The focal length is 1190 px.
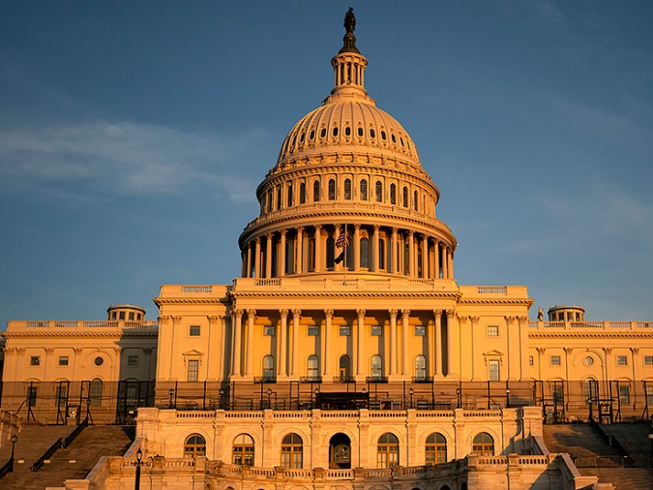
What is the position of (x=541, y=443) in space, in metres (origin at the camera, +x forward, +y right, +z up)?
(77.88, 14.06, -12.94)

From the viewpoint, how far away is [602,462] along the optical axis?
74.8 m

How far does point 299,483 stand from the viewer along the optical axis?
74.3 meters

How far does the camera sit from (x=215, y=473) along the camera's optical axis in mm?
71196

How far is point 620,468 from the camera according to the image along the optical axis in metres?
71.3

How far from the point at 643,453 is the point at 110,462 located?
34716mm

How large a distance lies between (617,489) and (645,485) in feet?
6.46

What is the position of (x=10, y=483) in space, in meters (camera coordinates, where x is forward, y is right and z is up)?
(69.85, -18.41, -13.88)

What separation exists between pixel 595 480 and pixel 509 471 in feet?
18.2

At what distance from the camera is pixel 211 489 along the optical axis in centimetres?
7026

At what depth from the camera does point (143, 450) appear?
79.5m

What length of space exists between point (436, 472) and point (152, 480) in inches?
692

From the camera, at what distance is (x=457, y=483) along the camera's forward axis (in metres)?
72.6

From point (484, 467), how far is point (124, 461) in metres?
21.5

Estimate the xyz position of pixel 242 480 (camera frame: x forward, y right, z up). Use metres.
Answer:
(72.61, -5.11, -14.30)

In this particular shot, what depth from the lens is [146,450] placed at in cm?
8017

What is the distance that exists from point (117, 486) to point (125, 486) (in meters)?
0.50

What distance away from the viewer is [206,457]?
77656 mm
